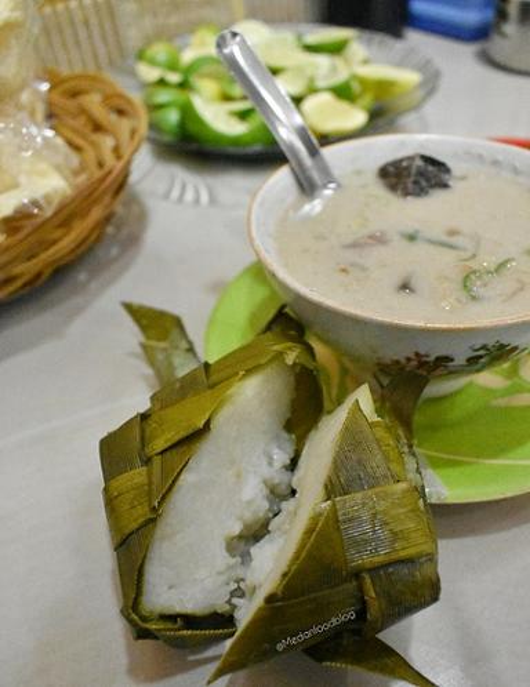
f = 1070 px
Give me the range from the camera to the white plate of limes at <305, 72>. 61.6 cm, roughly.
depth from camera for the green lime half at <222, 124> The camera is 59.0 cm from the green lime half at <222, 124>.
What's the camera depth reading for the banana leaf wrapper at <166, 458>? About 35.0 cm from the camera.
Longest side of the white plate of limes at <305, 72> — how long? close to 17.2 cm
